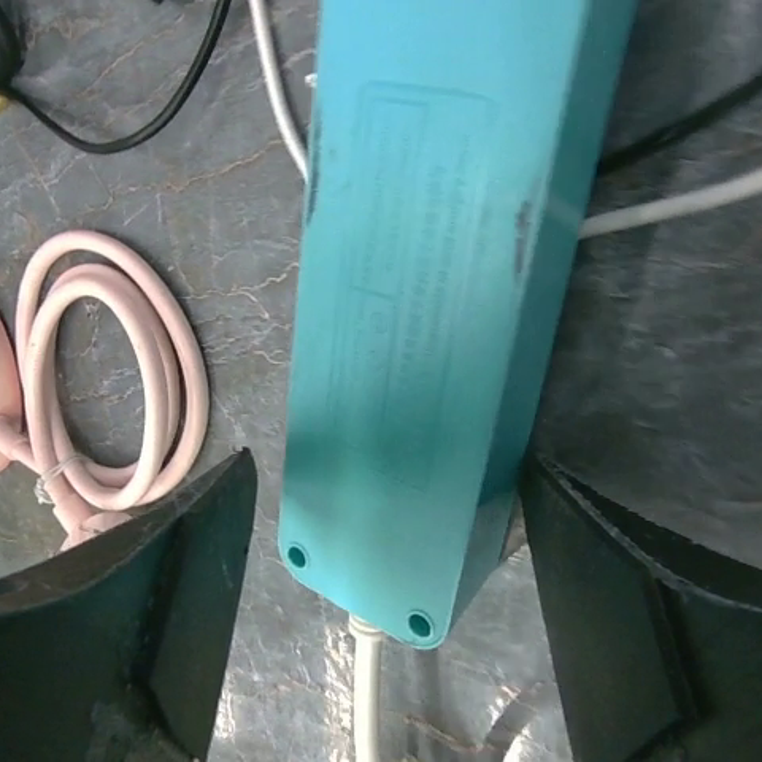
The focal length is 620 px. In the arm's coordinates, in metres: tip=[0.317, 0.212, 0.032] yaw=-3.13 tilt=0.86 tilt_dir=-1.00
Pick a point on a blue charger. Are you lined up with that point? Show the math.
Blue charger: at (457, 115)
Going straight down, the gripper lands at: (389, 468)
Offset right in the picture ~ 0.028 m
Offset up in the picture ~ 0.072 m
Picture right, in the arm's axes = (cos(yaw), sin(yaw)) = (cos(-3.13), sin(-3.13)) = (-1.000, -0.012)
Picture up, in the arm's axes = (-sin(yaw), cos(yaw)) = (0.012, -1.000)
Move = offset right * picture right + offset up * picture up = 0.028 * (-1.000, -0.012) + 0.072 * (0.012, -1.000) = (-0.027, -0.072) m
New position = tip + move = (0.317, 0.212) + (-0.027, -0.072) = (0.290, 0.140) m
Length of the move = sqrt((-0.027)**2 + (-0.072)**2) = 0.077 m
Lined up (within 0.02 m)? 0.077 >= 0.02, so no
